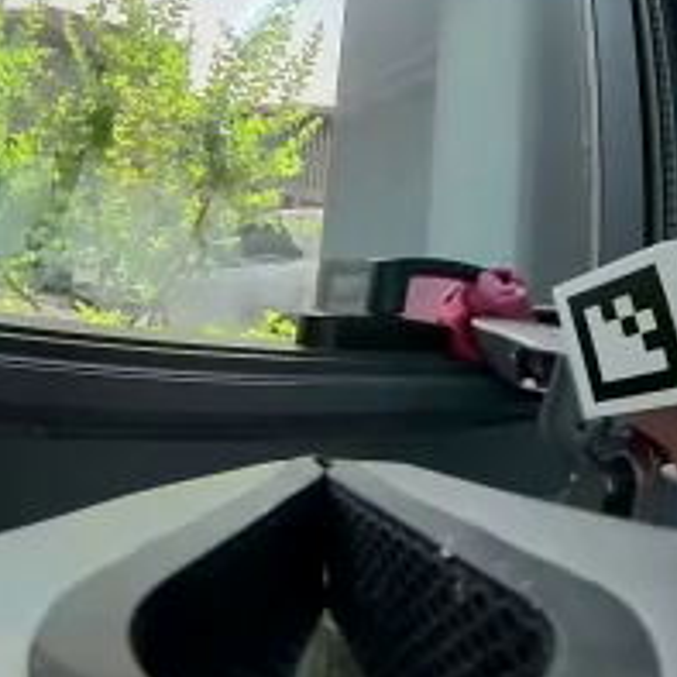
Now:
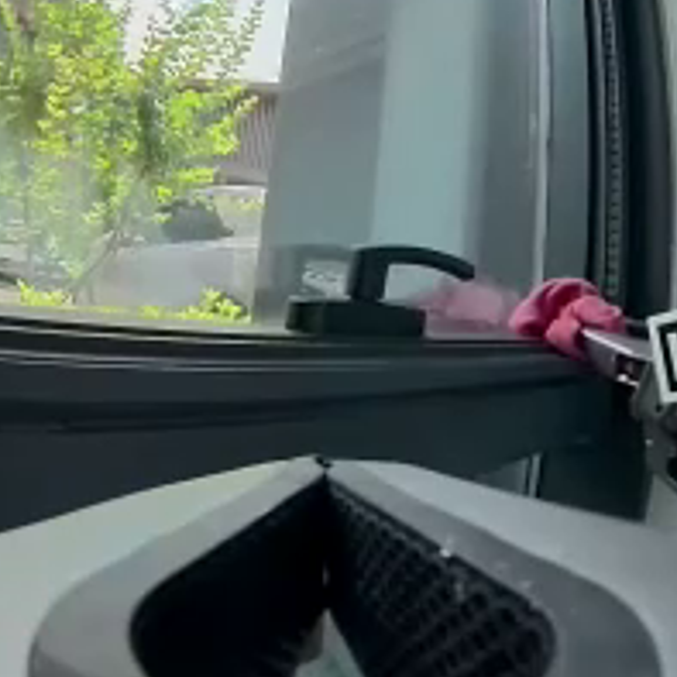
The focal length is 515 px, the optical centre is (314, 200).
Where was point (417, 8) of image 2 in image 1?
[468, 20]
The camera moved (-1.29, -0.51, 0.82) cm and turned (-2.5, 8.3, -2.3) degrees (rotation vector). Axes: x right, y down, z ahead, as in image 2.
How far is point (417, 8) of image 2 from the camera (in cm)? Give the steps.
In image 1: (468, 20)
Lens distortion: too large to triangulate
Estimated depth ≈ 51.8 cm
